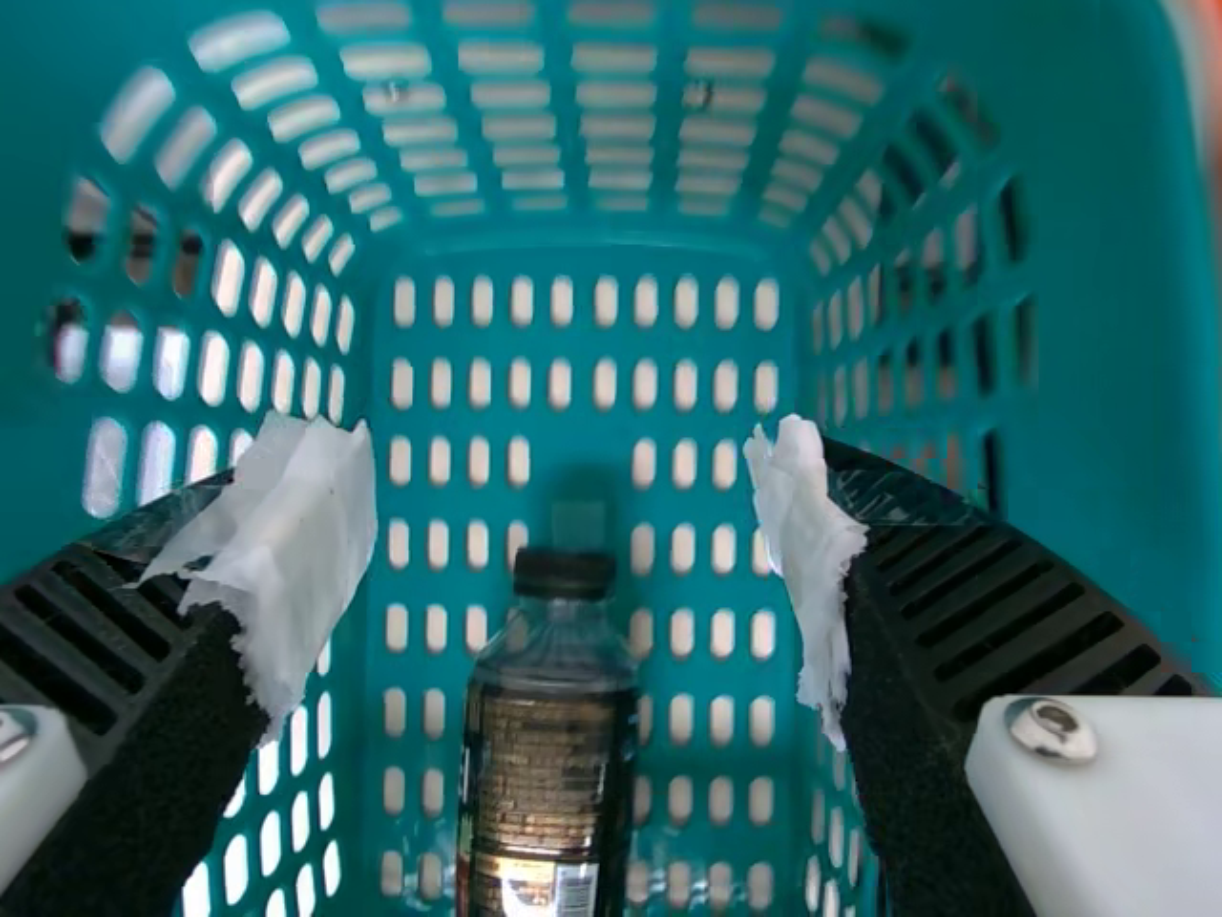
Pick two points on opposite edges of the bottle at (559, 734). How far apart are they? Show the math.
True size ≈ 6.2 cm
Endpoints: (464, 728), (634, 740)
Size in pixels = sqrt((634 - 464)^2 + (740 - 728)^2) = 170 px
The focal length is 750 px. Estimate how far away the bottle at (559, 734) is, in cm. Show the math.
Depth = focal length * true size / size in pixels = 750 * 6.2 / 170 = 27.4 cm
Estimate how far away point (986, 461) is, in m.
0.192
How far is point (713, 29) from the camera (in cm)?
20.8
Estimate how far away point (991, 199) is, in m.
0.187
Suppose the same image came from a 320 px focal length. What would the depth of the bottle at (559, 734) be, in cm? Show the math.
Depth = focal length * true size / size in pixels = 320 * 6.2 / 170 = 11.7 cm
